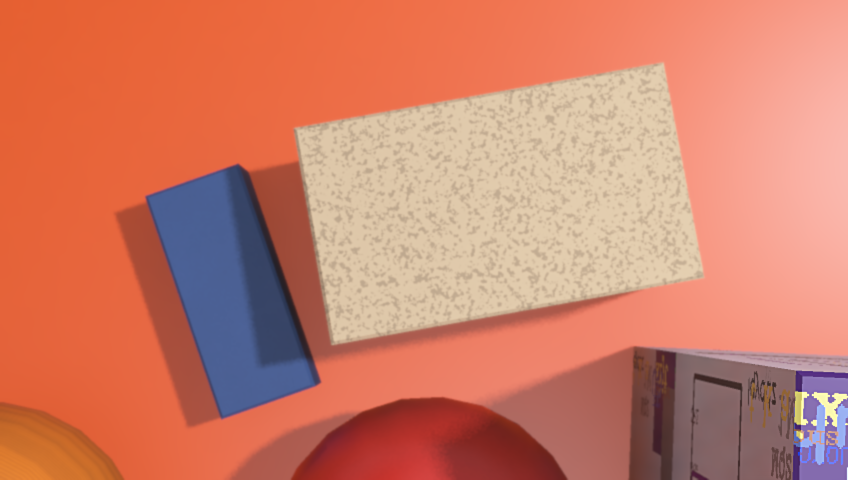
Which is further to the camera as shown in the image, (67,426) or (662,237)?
(67,426)

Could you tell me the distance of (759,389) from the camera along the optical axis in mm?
227

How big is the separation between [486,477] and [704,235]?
105 mm

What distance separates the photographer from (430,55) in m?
0.37

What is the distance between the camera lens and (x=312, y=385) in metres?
0.34

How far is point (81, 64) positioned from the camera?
370 millimetres

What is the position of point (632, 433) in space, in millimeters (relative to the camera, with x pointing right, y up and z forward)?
(55, -51, 360)

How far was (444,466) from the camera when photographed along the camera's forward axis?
30.0 cm

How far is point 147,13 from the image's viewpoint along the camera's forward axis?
37.0 cm

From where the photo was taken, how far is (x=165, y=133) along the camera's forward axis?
0.37 m

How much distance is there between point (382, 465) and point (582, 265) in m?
0.06

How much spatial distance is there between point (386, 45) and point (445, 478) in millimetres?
128

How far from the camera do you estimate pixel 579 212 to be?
0.31 metres

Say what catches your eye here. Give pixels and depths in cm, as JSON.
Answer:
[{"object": "box", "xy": [233, 290], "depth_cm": 34.4}]

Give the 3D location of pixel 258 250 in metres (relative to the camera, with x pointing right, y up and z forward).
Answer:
(-0.042, -0.003, 0.345)

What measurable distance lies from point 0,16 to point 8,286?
0.241 feet

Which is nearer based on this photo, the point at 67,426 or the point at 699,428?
the point at 699,428

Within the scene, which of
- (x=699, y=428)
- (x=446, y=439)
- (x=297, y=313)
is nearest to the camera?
(x=699, y=428)
